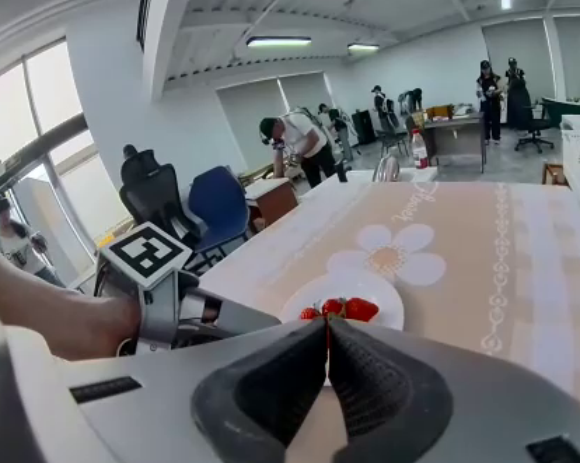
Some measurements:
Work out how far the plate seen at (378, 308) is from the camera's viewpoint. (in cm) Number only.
22.5
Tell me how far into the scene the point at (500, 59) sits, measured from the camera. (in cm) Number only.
209.2
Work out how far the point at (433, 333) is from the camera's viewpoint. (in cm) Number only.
17.0
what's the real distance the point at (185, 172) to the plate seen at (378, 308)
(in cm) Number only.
410.7
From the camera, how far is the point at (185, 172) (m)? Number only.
3.633
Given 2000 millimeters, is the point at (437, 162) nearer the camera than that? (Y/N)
N
